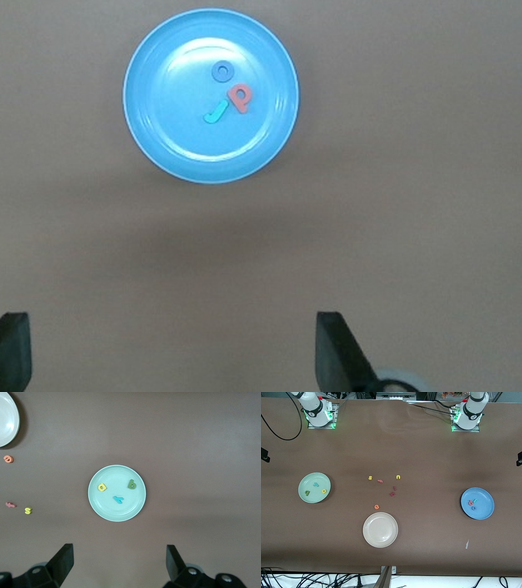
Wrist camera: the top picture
Does the blue plate at (169, 115) surpass 20 in in width? Answer yes or no.
Answer:
No
Depth of the blue plate at (169, 115) from the viewer (inches)?
Answer:
22.3 in
